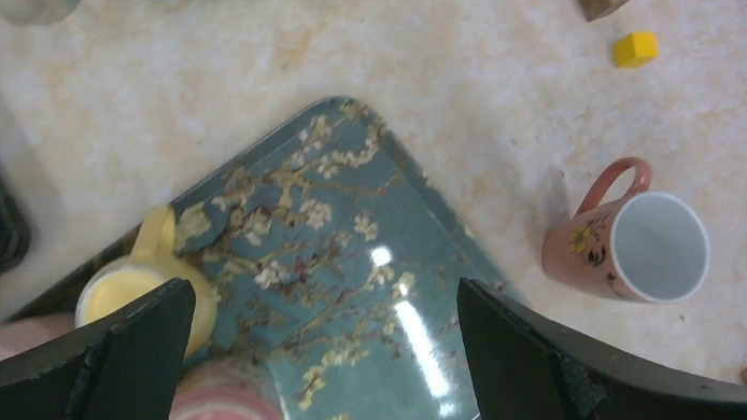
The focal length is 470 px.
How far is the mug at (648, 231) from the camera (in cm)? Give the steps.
Physical size: about 9.1 cm
Edges: (594, 294), (678, 198)
Apparent size = sqrt((678 - 594)^2 + (294 - 198)^2) = 128 px
Depth = focal length * physical size / apparent size = 470 * 9.1 / 128 = 33.4 cm
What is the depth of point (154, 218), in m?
0.32
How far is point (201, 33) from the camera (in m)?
0.40
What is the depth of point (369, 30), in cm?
42.7
